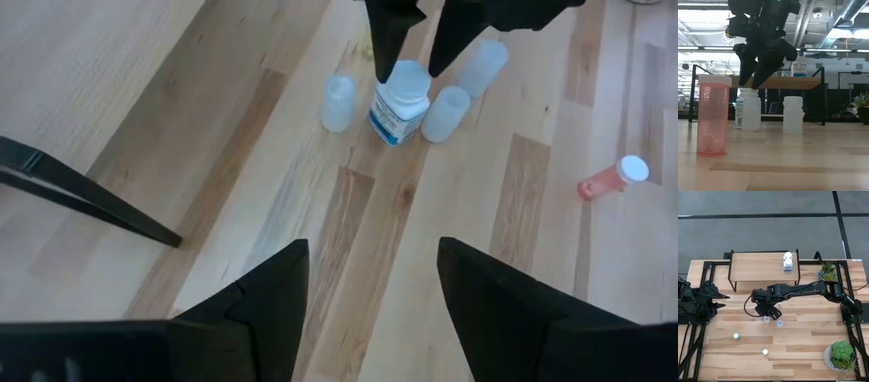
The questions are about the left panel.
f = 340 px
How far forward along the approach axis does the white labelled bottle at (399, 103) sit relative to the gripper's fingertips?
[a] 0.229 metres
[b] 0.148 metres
a
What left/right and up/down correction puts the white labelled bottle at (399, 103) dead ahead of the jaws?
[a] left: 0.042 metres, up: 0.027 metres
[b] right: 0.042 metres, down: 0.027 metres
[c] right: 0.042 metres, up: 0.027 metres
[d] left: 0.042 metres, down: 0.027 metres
c
